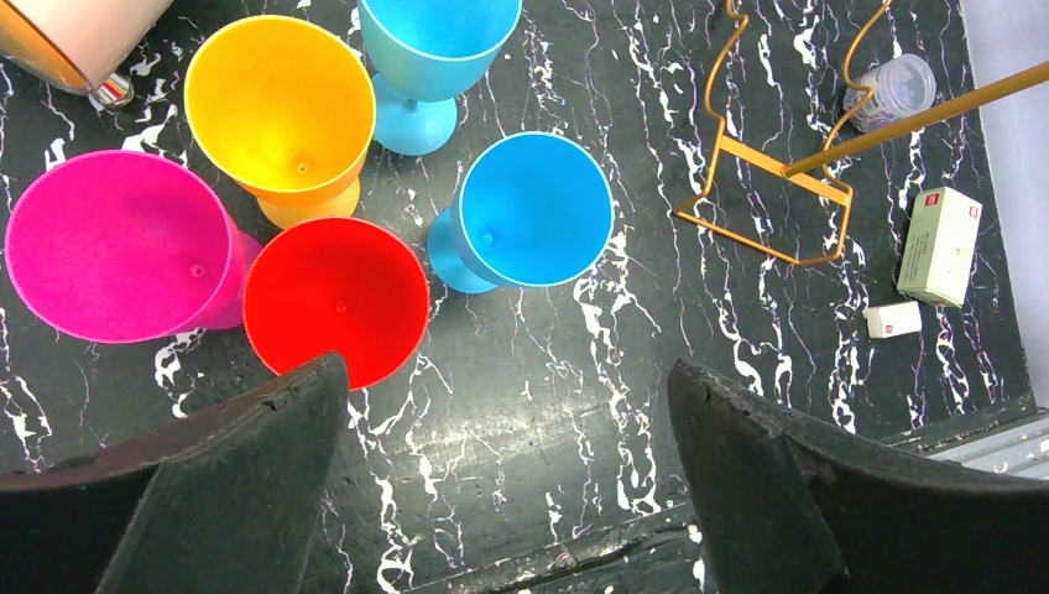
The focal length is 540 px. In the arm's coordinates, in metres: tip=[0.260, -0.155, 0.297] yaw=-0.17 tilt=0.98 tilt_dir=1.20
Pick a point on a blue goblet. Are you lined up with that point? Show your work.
Blue goblet: at (434, 40)
Spot straight below the gripper: (406, 350)
Offset right in the picture ≈ 0.004 m
Offset up in the picture ≈ 0.201 m
Picture right, in the arm's axes = (cos(yaw), sin(yaw)) = (cos(-0.17), sin(-0.17)) = (0.986, -0.169)
Picture up, in the arm's axes = (-sin(yaw), cos(yaw)) = (0.169, 0.986)
Move = offset right × picture right + offset up × picture up = 0.004 × (0.986, -0.169) + 0.201 × (0.169, 0.986) = (0.038, 0.198) m
New position = tip + move = (0.260, -0.155) + (0.038, 0.198) = (0.298, 0.043) m
Length of the move = √(0.038² + 0.198²) = 0.202 m
Lined up (within 0.02 m)? 0.202 ≥ 0.02, so no
